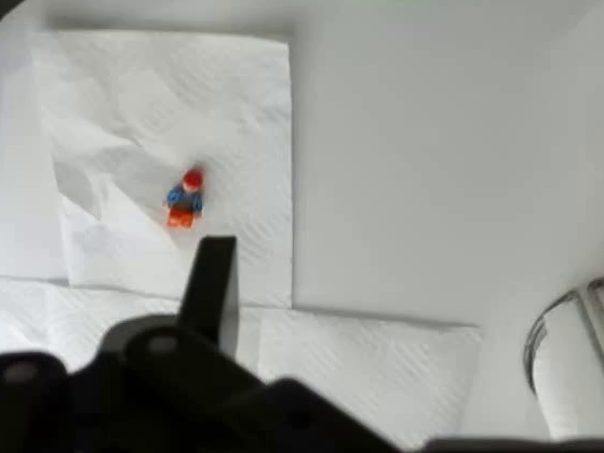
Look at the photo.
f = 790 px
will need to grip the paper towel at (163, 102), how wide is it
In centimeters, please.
Approx. 15.1 centimeters.
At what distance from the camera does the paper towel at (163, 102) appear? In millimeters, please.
Approx. 477 millimeters.
